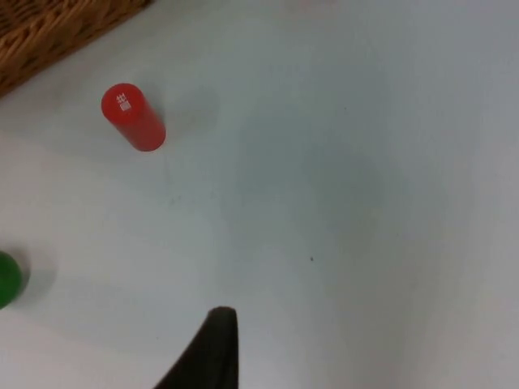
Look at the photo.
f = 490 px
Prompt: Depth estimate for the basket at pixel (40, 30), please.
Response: 34.3 cm.

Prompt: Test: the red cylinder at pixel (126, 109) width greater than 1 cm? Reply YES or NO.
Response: YES.

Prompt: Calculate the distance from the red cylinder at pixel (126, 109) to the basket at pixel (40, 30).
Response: 8.5 cm.

